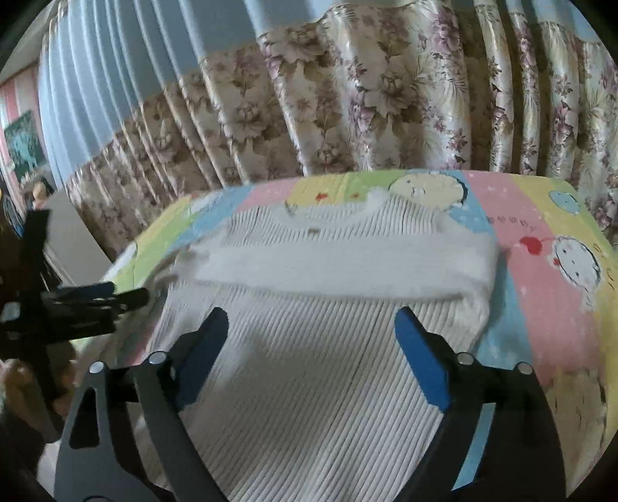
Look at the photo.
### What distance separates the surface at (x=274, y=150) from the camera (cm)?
75.7cm

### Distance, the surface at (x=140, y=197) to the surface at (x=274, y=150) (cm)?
101.1cm

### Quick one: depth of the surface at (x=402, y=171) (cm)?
43.4cm

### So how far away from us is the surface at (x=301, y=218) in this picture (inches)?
15.0in

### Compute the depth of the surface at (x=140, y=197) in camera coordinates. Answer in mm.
1178mm

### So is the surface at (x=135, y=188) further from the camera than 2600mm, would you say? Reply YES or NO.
NO

